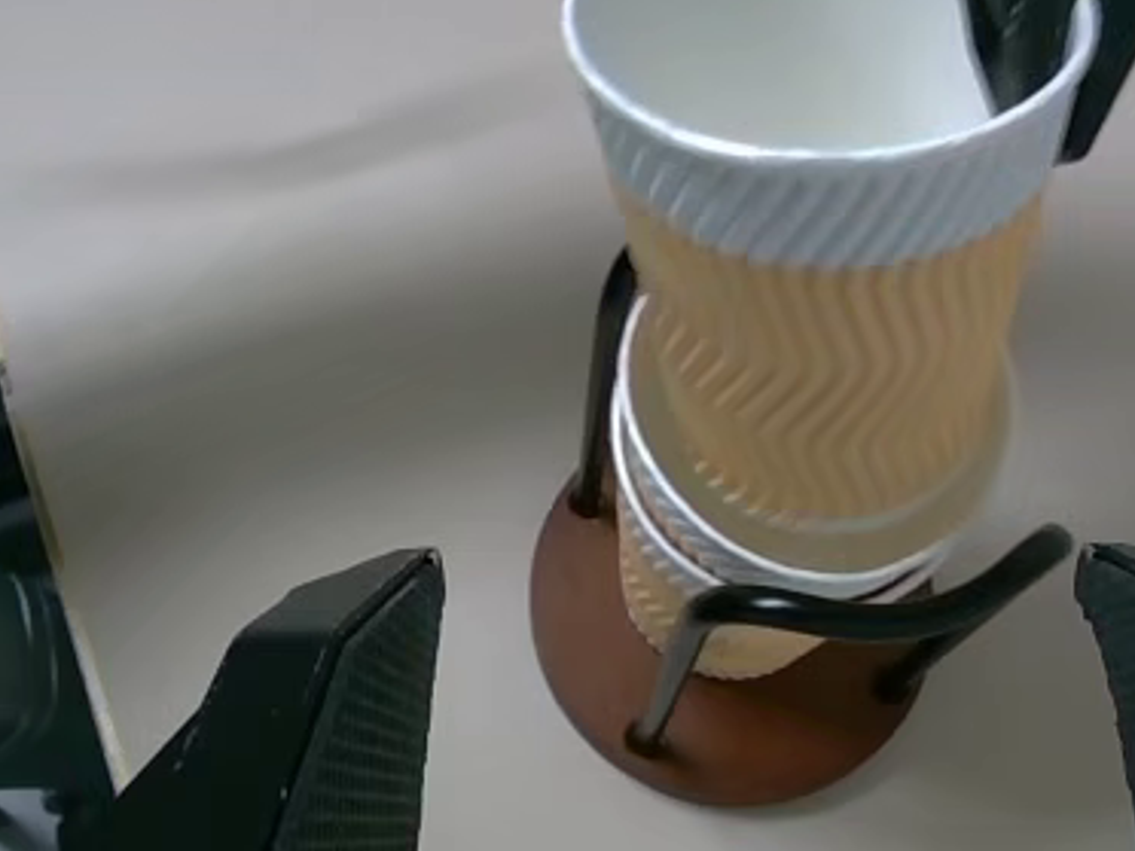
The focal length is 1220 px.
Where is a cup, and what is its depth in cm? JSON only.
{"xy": [822, 184], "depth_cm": 13.2}
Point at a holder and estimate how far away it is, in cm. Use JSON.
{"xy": [755, 742], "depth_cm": 29.1}
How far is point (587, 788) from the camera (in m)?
0.287
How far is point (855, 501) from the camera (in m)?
0.191
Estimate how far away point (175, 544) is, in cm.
30.5
